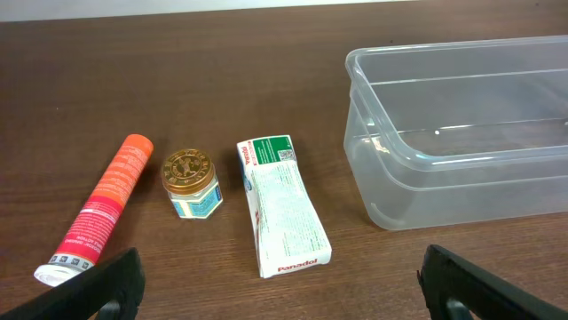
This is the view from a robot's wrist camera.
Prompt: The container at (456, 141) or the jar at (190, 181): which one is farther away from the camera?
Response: The container, it's more distant.

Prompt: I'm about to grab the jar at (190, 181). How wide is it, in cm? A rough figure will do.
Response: Approximately 4 centimetres.

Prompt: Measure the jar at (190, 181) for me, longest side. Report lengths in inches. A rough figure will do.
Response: I'd put the jar at (190, 181) at 2 inches.

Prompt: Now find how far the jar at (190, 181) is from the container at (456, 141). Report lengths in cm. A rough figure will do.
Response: approx 28 centimetres

